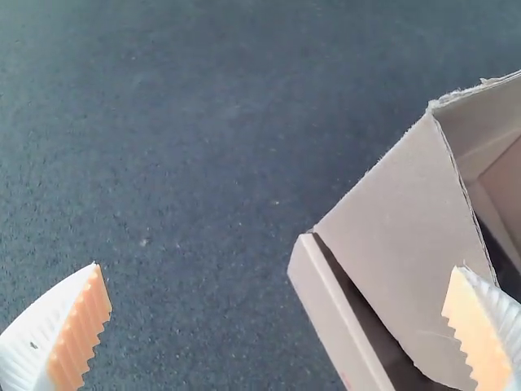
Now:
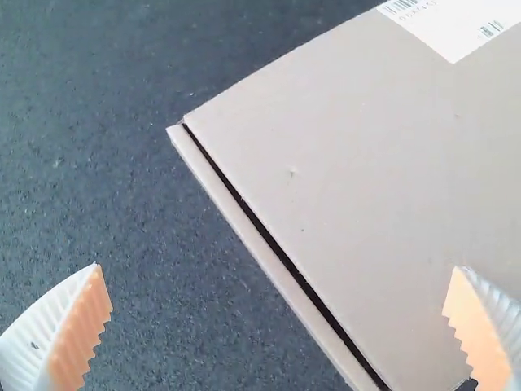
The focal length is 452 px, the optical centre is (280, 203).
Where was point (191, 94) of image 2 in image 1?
[277, 202]
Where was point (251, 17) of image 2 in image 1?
[332, 137]
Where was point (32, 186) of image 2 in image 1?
[117, 258]
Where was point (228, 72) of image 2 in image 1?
[310, 188]
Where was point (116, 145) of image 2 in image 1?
[205, 237]
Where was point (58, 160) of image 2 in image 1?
[146, 239]
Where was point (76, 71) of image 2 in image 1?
[167, 157]
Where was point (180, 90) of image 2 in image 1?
[267, 198]
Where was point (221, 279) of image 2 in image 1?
[289, 364]
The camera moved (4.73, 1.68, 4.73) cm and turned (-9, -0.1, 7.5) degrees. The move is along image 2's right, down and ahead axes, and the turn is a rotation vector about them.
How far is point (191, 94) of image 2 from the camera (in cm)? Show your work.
Same point in image 1: (277, 202)
Lens distortion: too large to triangulate
Depth by eye ≈ 25.4 cm
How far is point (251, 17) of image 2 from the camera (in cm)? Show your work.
Same point in image 1: (332, 137)
Lens distortion: too large to triangulate
Depth by eye ≈ 26.7 cm
